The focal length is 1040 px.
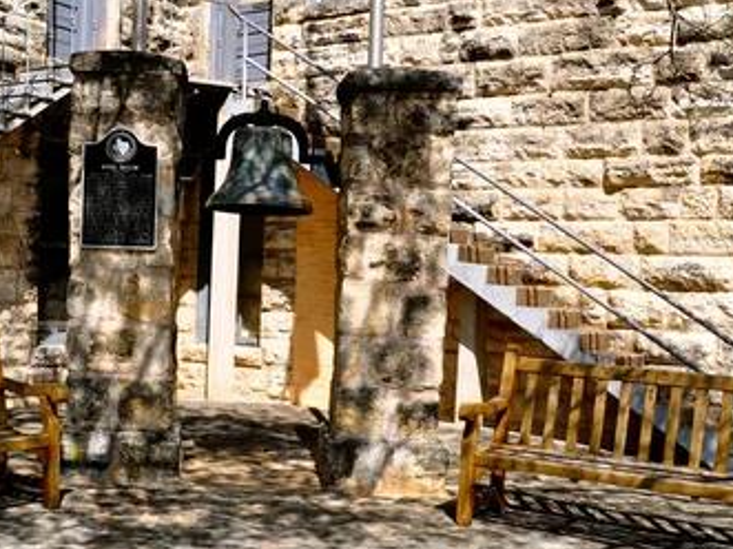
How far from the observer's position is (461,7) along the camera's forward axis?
10.5 metres

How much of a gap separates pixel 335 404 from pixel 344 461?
39 cm

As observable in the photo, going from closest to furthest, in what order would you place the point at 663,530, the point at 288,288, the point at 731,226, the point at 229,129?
the point at 663,530
the point at 229,129
the point at 731,226
the point at 288,288

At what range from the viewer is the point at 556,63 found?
9.90 meters

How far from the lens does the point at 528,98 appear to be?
10.0m

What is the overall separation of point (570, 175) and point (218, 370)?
4396mm

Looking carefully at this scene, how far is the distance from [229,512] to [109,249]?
195cm

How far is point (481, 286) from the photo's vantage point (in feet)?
29.3

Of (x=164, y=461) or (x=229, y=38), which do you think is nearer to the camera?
(x=164, y=461)

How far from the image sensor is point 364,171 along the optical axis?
6979mm

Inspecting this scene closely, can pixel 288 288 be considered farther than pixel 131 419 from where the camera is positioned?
Yes

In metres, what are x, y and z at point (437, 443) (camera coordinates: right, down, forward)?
(0.46, 1.12, 6.93)

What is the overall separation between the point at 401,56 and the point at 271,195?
13.9ft

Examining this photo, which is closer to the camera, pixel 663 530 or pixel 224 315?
pixel 663 530

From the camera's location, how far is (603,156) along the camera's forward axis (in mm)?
9612

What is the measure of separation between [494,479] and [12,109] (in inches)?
215

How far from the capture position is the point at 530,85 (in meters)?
10.0

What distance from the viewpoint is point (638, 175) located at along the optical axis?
9413mm

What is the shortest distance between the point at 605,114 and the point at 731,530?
430cm

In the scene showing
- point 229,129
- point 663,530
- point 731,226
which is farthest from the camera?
point 731,226

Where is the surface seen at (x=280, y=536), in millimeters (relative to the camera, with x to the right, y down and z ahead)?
(-469, 1429, 5606)

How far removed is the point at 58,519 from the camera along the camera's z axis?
5.73 meters

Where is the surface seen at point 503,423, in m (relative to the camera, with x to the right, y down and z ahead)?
(0.83, 0.91, 6.43)
